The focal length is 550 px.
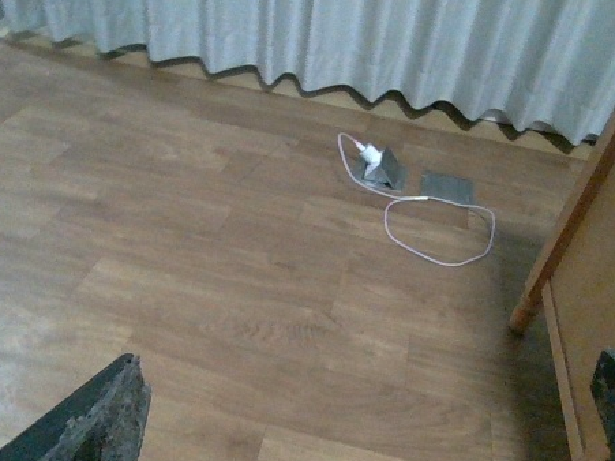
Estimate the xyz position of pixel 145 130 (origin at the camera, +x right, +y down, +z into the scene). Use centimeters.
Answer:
(-40.9, -25.1, 139.3)

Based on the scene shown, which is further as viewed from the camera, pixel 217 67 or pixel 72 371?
pixel 217 67

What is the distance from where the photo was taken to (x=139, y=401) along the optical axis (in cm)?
9.4

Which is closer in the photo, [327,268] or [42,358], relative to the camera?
[42,358]

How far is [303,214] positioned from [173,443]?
594mm

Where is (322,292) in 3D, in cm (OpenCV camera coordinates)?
(2.7, 11.2, 97.6)

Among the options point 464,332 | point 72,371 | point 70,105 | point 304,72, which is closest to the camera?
point 72,371

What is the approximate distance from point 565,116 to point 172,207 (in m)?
1.170

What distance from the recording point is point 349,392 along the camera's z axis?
0.800m

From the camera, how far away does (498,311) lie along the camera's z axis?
3.259ft

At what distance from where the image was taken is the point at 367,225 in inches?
46.03

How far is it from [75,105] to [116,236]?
59.8 centimetres

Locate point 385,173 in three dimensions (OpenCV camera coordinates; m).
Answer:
(0.188, -0.135, 1.328)

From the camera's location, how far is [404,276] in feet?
3.424

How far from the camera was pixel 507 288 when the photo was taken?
105.6 centimetres

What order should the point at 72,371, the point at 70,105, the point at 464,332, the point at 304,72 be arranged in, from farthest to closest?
the point at 304,72, the point at 70,105, the point at 464,332, the point at 72,371

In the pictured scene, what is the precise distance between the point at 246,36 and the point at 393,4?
438mm

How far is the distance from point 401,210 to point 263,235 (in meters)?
0.341

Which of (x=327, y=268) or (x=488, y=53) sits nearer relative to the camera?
(x=327, y=268)

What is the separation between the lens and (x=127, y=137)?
1353 millimetres

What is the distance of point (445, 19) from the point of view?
1.494 metres

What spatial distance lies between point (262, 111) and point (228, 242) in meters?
0.636

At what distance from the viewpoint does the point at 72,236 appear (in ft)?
3.330
